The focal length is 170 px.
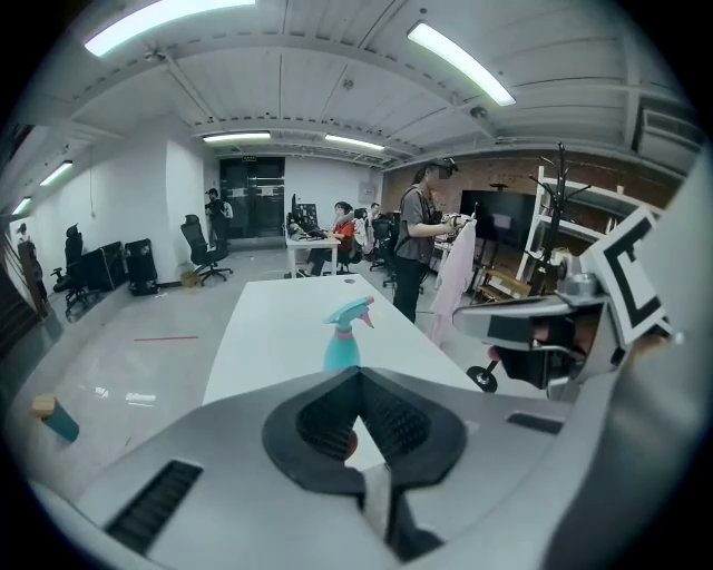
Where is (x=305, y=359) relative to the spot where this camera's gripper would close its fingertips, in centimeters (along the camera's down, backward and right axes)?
(14.8, -30.8, -14.3)

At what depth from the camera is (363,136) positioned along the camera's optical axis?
3.127m

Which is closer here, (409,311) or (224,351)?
(224,351)

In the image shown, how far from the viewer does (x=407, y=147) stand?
352.1cm

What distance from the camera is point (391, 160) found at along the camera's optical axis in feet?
14.863

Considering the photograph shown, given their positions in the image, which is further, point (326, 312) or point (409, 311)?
point (409, 311)

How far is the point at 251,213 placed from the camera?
4.233 m

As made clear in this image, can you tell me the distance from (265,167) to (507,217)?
5782 millimetres

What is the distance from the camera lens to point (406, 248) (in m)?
1.234

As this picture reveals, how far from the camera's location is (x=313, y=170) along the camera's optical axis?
4.410 meters

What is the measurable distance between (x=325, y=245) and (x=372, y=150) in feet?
12.235

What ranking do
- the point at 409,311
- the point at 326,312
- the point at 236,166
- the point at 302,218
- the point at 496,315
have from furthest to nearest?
1. the point at 236,166
2. the point at 302,218
3. the point at 409,311
4. the point at 326,312
5. the point at 496,315

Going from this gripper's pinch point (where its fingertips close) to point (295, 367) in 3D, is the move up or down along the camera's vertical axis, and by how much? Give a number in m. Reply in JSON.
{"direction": "down", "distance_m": 0.160}

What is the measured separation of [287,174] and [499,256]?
5543mm

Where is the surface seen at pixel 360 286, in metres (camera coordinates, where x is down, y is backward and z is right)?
(0.014, -0.883, 0.021)

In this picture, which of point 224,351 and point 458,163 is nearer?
point 224,351

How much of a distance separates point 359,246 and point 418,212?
1555 mm

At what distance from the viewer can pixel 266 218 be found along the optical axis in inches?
175.71

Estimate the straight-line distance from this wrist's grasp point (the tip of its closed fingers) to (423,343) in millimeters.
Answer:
467

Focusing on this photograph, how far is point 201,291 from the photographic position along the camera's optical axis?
6.866 ft

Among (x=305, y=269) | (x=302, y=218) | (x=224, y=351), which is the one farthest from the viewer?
(x=305, y=269)

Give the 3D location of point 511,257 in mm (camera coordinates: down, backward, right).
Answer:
(-429, -2142, 2527)

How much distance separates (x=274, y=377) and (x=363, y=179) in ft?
19.463

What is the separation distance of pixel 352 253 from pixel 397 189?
138.70 inches

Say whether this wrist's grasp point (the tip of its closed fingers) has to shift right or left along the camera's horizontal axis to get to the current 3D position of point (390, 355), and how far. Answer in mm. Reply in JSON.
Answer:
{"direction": "right", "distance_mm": 89}

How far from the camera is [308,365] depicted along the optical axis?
0.398 metres

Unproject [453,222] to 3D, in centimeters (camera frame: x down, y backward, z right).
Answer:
(-40.8, -97.7, 64.0)
